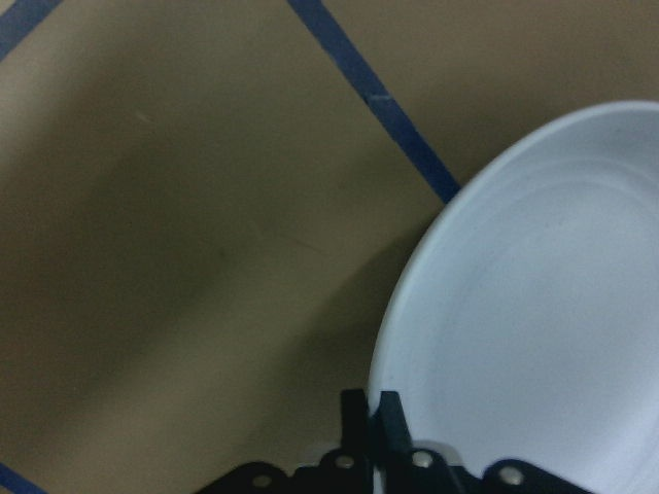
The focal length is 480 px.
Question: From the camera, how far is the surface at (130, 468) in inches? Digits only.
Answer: 9.0

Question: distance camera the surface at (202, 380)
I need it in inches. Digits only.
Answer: 8.7

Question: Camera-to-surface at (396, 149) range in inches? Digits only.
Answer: 7.8

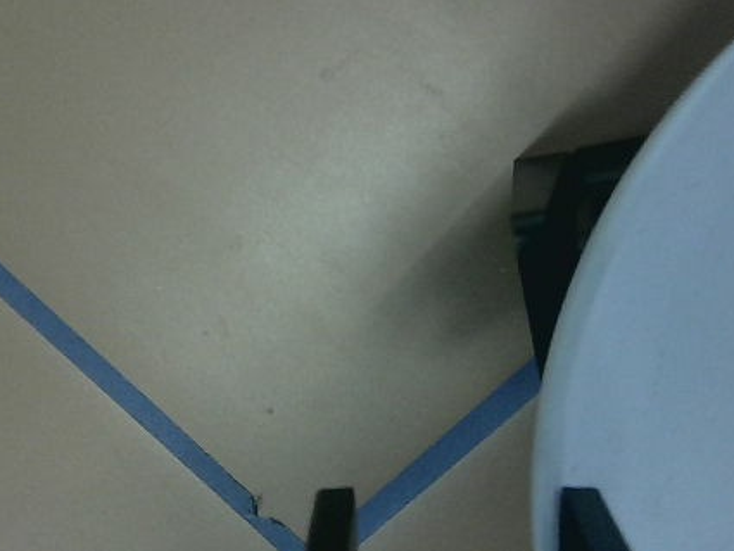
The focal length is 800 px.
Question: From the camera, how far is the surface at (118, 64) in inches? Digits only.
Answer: 9.5

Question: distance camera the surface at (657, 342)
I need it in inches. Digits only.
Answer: 6.9

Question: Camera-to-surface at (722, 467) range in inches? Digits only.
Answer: 7.4

